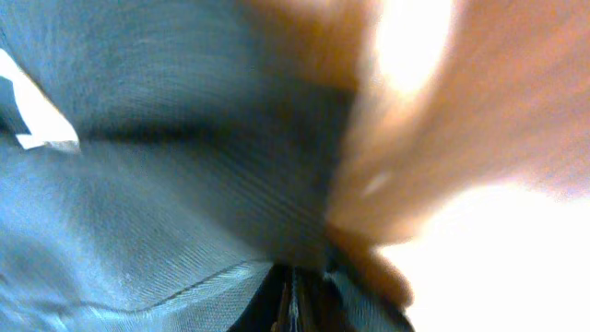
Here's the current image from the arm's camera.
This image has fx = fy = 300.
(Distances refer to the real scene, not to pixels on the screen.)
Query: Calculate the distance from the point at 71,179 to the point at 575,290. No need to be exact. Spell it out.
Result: Nineteen centimetres.
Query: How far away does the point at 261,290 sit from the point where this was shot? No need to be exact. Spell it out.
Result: Seven centimetres.
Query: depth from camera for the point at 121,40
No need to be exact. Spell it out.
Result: Eleven centimetres.
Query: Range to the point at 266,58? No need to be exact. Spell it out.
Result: Nine centimetres.
